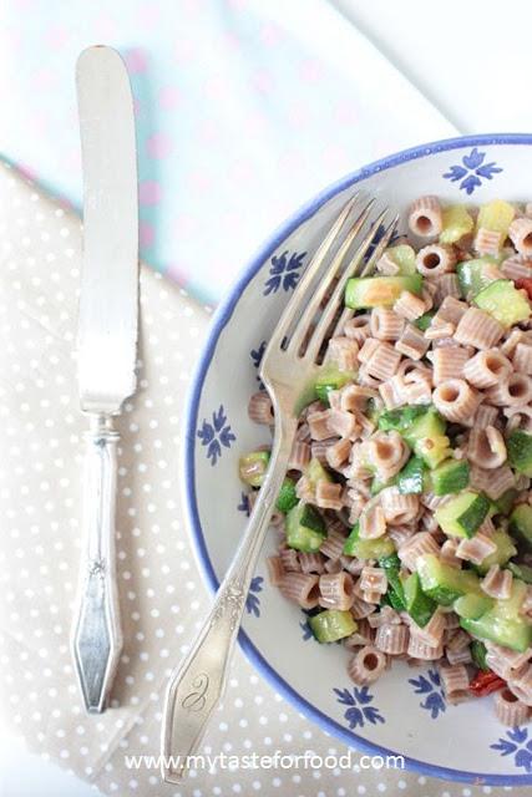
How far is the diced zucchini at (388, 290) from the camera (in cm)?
60.8
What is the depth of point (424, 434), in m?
0.59
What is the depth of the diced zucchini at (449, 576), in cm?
58.7
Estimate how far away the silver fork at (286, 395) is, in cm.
60.6
